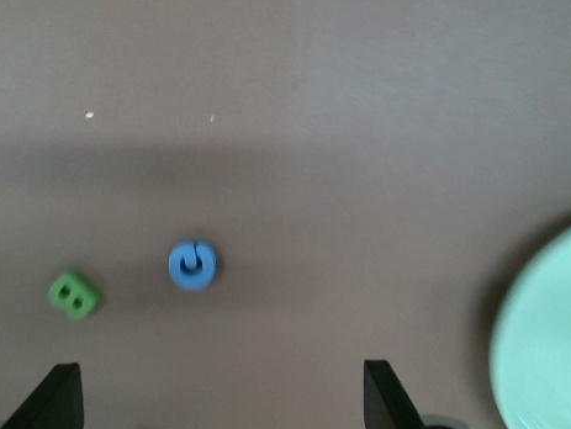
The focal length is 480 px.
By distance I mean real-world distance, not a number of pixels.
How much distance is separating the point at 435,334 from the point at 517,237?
82 mm

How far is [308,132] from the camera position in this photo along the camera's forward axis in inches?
11.91

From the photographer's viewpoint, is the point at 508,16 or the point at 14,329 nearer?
the point at 508,16

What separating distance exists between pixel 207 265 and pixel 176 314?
46mm

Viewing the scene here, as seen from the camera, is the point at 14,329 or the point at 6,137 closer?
the point at 6,137

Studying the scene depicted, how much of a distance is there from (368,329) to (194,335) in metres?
0.119

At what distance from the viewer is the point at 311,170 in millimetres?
307

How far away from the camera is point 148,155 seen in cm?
30.7

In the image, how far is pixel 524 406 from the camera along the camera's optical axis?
32.5 cm

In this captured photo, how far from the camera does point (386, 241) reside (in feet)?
1.034

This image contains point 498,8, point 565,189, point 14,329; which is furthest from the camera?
point 14,329

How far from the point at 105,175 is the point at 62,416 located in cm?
20.6

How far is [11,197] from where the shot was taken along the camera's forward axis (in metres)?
0.315

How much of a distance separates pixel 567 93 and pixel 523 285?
0.392 ft

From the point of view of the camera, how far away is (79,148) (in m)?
0.307

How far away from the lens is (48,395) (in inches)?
4.87

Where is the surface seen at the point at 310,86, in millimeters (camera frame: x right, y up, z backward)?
(15, 80, -297)

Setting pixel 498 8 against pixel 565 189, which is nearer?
pixel 498 8

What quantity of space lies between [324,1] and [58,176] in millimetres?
207

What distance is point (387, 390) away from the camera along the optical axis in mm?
129

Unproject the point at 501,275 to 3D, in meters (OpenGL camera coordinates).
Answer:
(0.139, -0.039, -0.318)

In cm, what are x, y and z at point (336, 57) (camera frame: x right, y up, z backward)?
(3.1, 9.7, -29.3)

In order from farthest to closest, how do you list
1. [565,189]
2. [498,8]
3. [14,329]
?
[14,329], [565,189], [498,8]
